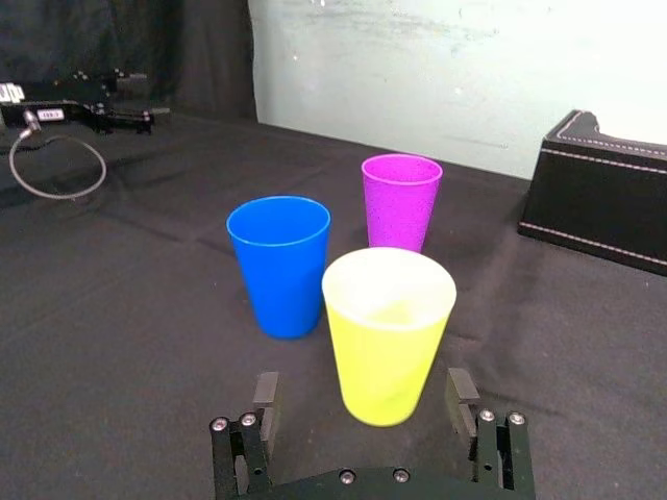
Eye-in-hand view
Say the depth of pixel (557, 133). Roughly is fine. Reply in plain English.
From the viewpoint of this photo, pixel (557, 133) is 357 millimetres away.
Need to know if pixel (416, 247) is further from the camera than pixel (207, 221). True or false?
false
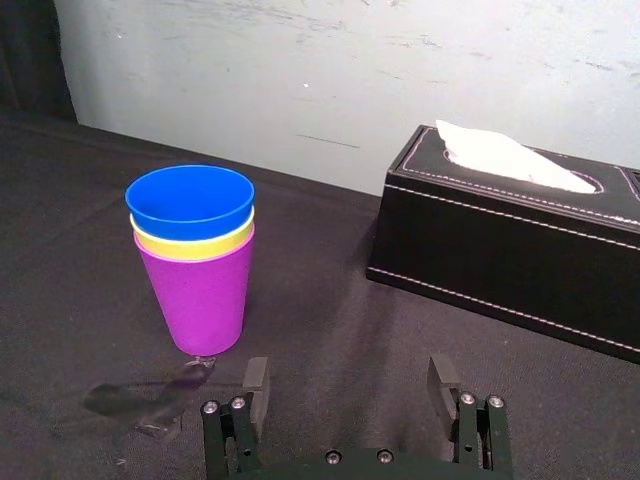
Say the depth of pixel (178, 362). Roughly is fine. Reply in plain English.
From the viewpoint of this photo, pixel (178, 362) is 239 millimetres away.
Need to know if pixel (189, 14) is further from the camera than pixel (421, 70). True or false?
true
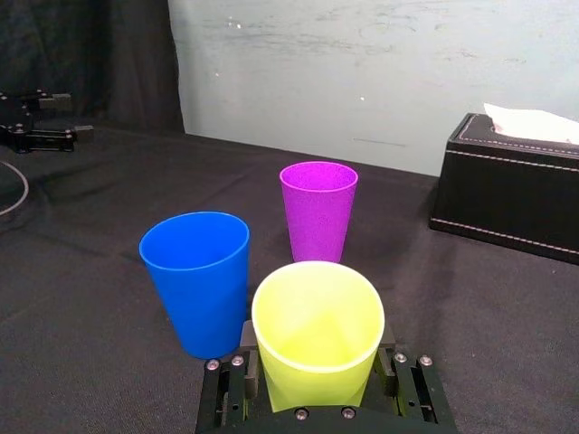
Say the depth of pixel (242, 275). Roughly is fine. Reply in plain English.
From the viewpoint of this photo, pixel (242, 275) is 211 millimetres away.
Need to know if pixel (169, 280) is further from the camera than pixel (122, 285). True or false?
false
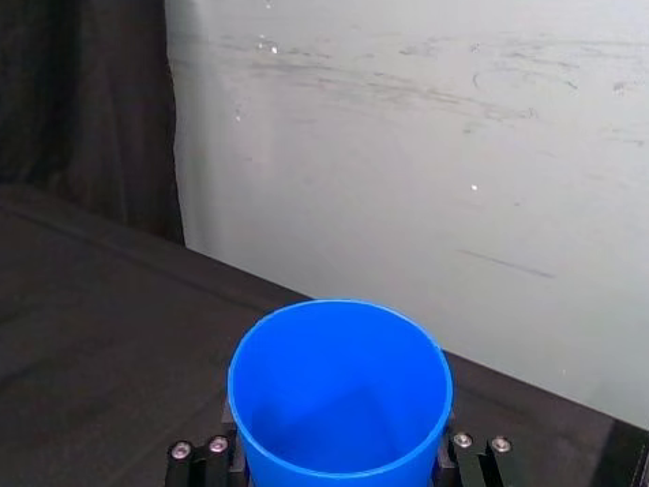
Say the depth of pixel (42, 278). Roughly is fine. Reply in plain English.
From the viewpoint of this photo, pixel (42, 278) is 550 millimetres away.
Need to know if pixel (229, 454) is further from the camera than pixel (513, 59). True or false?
false
